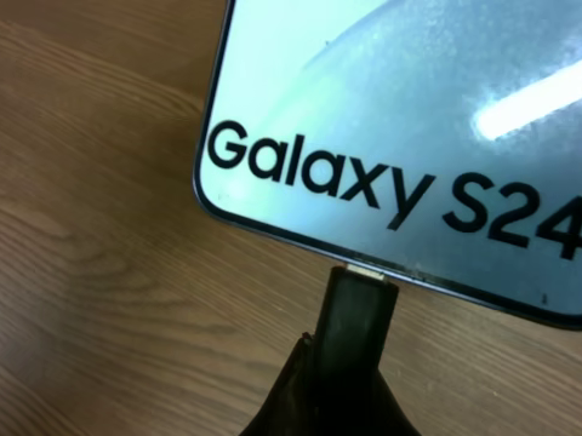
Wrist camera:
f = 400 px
**Camera distance of the phone seen at x=446, y=138? A rough figure will do. Tell me briefly.**
Around 58 mm.

**Does aligning the hand with the phone seen at x=446, y=138 involve moving right?**
Yep.

